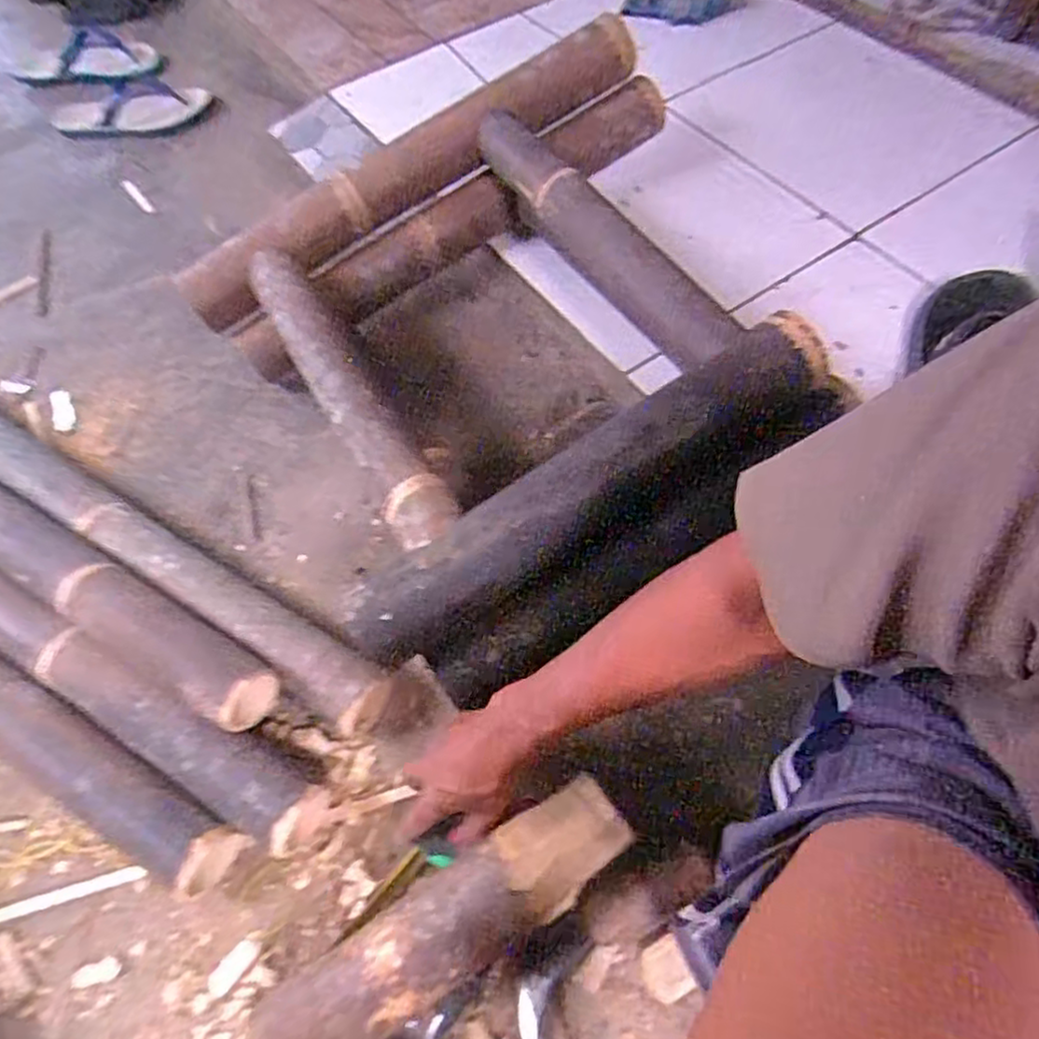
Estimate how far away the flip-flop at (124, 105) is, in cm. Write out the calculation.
Opposite edges: (52, 116), (218, 102)
True size ≈ 28.9 cm
Apparent size = sqrt((218 - 52)^2 + (116 - 102)^2) = 167 px
Focal length ≈ 690 px
Depth = focal length * true size / apparent size = 690 * 28.9 / 167 = 119.4 cm
